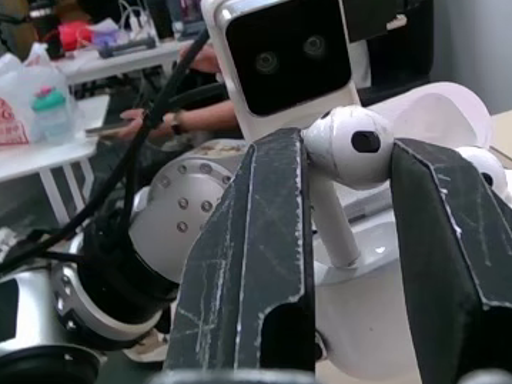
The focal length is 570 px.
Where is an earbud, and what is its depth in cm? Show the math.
Position in the image: (350, 142)
Endpoints: (338, 107), (364, 187)
Apparent size = √((364 − 338)² + (187 − 107)²) = 84 px
True size ≈ 1.5 cm
Distance = focal length × true size ÷ apparent size = 570 × 1.5 ÷ 84 = 10.2 cm
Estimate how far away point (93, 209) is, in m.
0.284
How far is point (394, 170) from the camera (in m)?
0.096
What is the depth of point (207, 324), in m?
0.058
